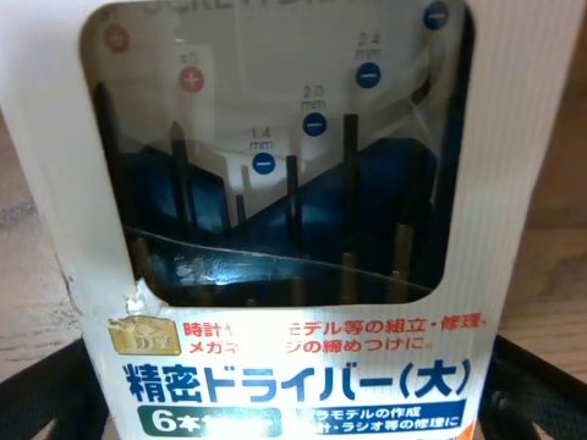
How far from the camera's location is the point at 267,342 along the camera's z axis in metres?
0.068

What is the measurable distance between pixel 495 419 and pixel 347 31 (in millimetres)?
81

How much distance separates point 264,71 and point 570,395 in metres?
0.074

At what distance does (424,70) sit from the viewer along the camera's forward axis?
6.5 centimetres

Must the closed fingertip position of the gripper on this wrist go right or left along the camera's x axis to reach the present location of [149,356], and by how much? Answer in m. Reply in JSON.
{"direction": "left", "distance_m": 0.024}

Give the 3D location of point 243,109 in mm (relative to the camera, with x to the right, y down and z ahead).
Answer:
(-8, -19, 67)

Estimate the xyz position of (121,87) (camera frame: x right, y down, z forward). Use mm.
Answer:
(-29, -22, 65)

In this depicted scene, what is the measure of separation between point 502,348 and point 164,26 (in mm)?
89

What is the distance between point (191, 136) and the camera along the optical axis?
0.224 ft

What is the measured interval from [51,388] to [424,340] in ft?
0.224

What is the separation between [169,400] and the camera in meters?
0.076

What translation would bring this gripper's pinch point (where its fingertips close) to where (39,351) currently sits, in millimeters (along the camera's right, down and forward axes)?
(-62, -1, 3)

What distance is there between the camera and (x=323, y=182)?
0.070 metres

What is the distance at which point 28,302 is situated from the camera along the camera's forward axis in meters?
0.091

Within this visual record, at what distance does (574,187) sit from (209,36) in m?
0.077

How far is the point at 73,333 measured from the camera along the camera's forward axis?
9.6 cm

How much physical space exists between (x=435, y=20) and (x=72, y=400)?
9.8cm

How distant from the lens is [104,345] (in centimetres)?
7.0

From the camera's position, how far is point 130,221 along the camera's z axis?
61mm

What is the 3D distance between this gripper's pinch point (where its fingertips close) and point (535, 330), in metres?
0.062

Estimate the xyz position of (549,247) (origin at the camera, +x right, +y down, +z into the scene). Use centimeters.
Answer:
(5.7, 0.6, 8.8)
